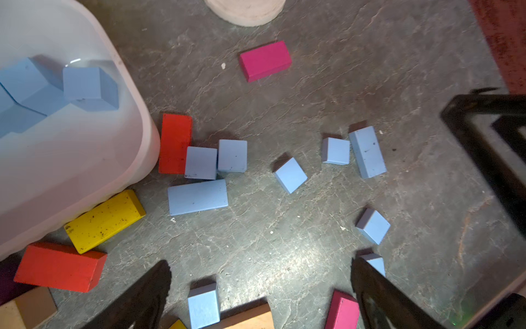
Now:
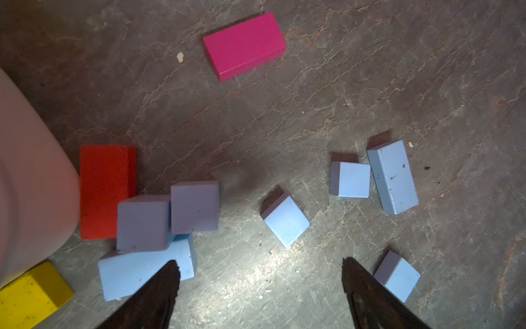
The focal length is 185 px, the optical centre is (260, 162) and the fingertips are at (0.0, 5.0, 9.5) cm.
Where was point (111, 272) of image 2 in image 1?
[176, 195]
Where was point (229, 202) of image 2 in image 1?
[251, 161]
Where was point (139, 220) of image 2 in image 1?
[200, 158]
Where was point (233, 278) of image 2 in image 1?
[252, 215]
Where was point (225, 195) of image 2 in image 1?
[248, 156]
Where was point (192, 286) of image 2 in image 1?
[224, 218]
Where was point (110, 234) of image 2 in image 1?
[177, 170]
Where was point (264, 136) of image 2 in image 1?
[276, 119]
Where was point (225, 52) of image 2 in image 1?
[253, 63]
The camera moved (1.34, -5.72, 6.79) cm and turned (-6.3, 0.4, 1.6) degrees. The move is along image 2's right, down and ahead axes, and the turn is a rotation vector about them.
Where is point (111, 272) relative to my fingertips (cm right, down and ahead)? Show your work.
Same point in image 1: (176, 195)
Lens distortion: small
With the camera's turn undone = (176, 195) rotated by (6.3, -0.4, -1.6) degrees = (176, 177)
Parallax in y = 177 − 272 = -95 px
Pixels from centre = 177 − 162 = 15 px
Depth = (focal length × move down − pixels from centre × move ahead) / parallax = (185 × (-5.72) − 15 × 6.79) / (-95) = (-1058.2 − 101.85) / (-95) = -1160.05 / (-95) = 12.2 cm
Right of the camera ≈ -9.9 cm
Down from the camera ≈ 6.8 cm
From the fingertips = (right, down, depth) − fingertips = (-9.9, 6.8, 12.2) − (0.0, 5.0, 9.5) = (-9.9, 1.8, 2.7) cm
Would closing now pinch that exact spot? no
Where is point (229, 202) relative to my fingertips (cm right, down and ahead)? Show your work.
Same point in image 1: (251, 161)
Lens distortion: small
With the camera's turn undone = (251, 161) rotated by (6.3, -0.4, -1.6) degrees = (249, 141)
Parallax in y = 141 − 202 = -61 px
Pixels from centre = 141 − 162 = -21 px
Depth = (focal length × move down − pixels from centre × move ahead) / parallax = (185 × (-5.72) − (-21) × 6.79) / (-61) = (-1058.2 − (-142.59)) / (-61) = -915.61 / (-61) = 15.0 cm
Right of the camera ≈ -2.5 cm
Down from the camera ≈ 3.0 cm
From the fingertips = (right, down, depth) − fingertips = (-2.5, 3.0, 15.0) − (0.0, 5.0, 9.5) = (-2.5, -2.0, 5.5) cm
Would closing now pinch that exact spot? no
